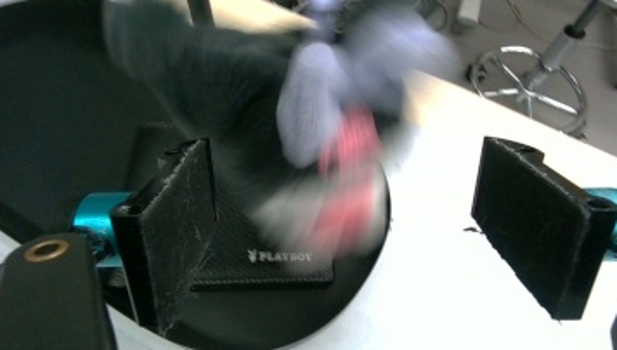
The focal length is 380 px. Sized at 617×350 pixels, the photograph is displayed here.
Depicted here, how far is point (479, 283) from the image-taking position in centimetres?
21.1

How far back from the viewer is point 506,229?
0.10m

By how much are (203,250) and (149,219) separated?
31mm

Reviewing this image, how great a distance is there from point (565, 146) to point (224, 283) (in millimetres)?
278

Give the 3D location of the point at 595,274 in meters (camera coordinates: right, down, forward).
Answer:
(0.058, 0.020, 0.075)

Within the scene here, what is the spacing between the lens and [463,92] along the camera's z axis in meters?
0.31

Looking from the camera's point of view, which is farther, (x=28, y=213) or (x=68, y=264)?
(x=28, y=213)

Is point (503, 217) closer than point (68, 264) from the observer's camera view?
No

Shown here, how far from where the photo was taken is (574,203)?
0.07 m

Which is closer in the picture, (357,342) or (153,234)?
(153,234)

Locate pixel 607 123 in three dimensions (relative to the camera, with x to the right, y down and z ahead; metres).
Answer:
(0.960, -0.164, 1.187)

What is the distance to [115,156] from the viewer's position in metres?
0.23

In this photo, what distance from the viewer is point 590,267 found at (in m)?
0.07

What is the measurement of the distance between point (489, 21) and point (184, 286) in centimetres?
163.3

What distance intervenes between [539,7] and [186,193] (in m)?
1.83

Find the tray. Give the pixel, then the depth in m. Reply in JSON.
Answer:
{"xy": [26, 106], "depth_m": 0.245}

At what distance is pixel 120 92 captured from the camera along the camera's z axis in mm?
254

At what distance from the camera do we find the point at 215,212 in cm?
11.8
